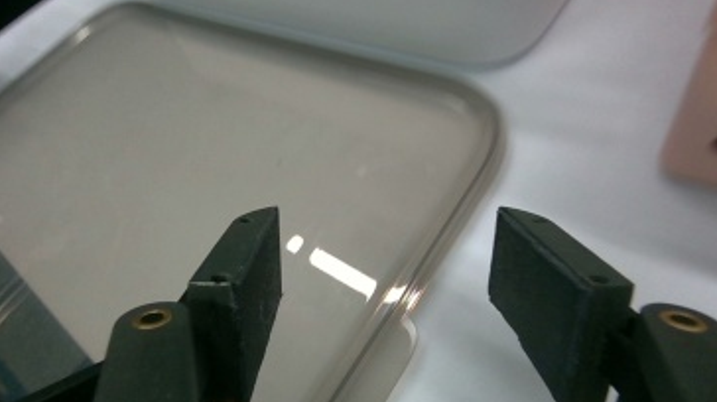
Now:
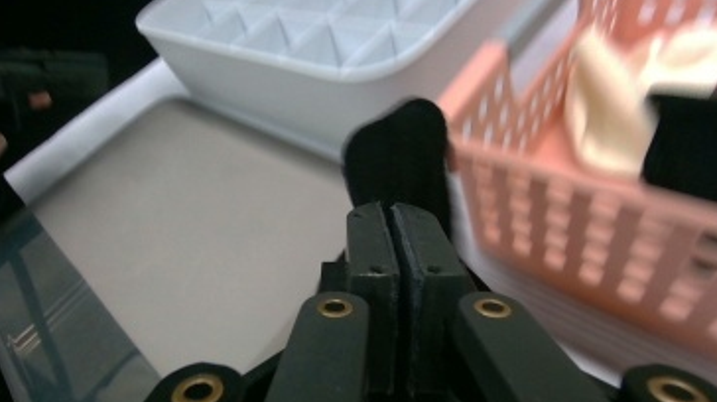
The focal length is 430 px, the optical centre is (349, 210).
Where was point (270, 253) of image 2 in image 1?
[305, 207]
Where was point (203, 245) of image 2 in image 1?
[192, 201]
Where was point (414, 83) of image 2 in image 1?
out of view
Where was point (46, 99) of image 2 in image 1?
out of view
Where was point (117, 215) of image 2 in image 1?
[52, 165]
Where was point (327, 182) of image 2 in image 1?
[380, 96]
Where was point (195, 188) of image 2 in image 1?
[169, 118]
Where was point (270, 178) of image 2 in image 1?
[285, 97]
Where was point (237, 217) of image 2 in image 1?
[240, 157]
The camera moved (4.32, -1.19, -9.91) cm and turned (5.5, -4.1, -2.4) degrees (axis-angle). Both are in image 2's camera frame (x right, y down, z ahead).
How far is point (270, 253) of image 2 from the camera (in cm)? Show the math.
In image 1: (305, 207)
Lens distortion: small
Without the rotation = (305, 207) rotated by (-5.5, 4.1, 2.4) degrees = (335, 247)
Shift in x = 335 - 270 = 65 px
Pixels from centre = 335 - 349 = -14 px
Depth = (focal length * move right - pixels from centre * move ahead) / shift = (430 * 4.32 - (-14) * (-9.91)) / 65 = (1857.6 - 138.74) / 65 = 1718.86 / 65 = 26.4 cm
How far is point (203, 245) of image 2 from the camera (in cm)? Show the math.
In image 1: (192, 201)
Lens distortion: small
Without the rotation = (192, 201) rotated by (-5.5, 4.1, 2.4) degrees = (225, 236)
Shift in x = 225 - 203 = 22 px
Pixels from centre = 225 - 349 = -124 px
Depth = (focal length * move right - pixels from centre * move ahead) / shift = (430 * 4.32 - (-124) * (-9.91)) / 22 = (1857.6 - 1228.84) / 22 = 628.76 / 22 = 28.6 cm
